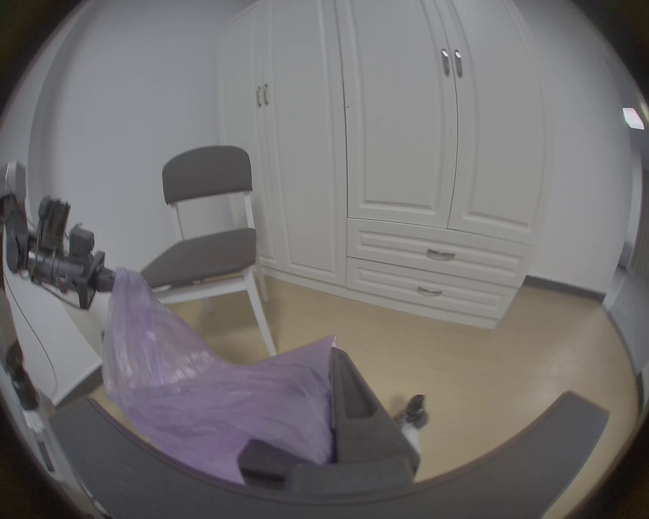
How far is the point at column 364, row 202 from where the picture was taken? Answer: 67.0cm
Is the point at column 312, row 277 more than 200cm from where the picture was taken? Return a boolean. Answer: false
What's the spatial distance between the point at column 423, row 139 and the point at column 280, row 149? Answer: 60.5cm
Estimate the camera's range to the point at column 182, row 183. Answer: 55.0cm
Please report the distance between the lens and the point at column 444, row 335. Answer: 66.0cm
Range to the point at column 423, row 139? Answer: 47.3cm
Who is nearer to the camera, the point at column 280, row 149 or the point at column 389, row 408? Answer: the point at column 389, row 408
